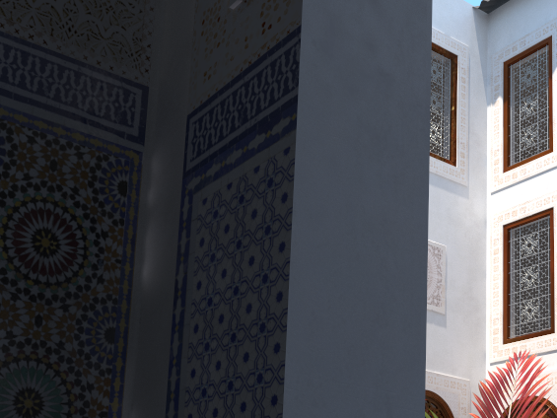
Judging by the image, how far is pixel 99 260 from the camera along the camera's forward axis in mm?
1263

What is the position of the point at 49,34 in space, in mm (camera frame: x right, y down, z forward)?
(-334, -247, 1334)

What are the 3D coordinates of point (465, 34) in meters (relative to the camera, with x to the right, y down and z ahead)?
(1.54, -1.39, 7.69)

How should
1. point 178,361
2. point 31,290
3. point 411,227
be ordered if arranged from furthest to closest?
point 31,290 → point 178,361 → point 411,227

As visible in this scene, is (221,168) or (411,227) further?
(221,168)

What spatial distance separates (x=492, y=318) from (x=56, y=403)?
6035 millimetres

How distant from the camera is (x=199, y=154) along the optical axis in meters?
1.21

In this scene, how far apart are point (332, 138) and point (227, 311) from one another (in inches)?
14.0

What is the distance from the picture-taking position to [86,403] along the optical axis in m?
1.18

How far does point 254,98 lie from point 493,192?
20.9 feet

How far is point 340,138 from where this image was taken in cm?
75

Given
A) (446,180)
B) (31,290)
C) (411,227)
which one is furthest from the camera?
(446,180)

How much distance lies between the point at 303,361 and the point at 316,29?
285 millimetres

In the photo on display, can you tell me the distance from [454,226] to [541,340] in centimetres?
115

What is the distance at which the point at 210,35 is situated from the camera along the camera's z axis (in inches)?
49.9

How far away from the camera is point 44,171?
126 centimetres

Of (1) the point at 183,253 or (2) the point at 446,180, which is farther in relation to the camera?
(2) the point at 446,180

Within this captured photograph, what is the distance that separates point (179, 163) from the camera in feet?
4.21

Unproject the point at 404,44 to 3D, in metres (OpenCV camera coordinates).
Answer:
(0.11, -0.14, 0.84)

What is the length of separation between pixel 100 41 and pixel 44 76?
12cm

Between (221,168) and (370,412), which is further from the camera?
(221,168)

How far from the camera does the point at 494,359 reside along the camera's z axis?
6.68 meters

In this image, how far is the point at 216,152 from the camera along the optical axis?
1.17 meters
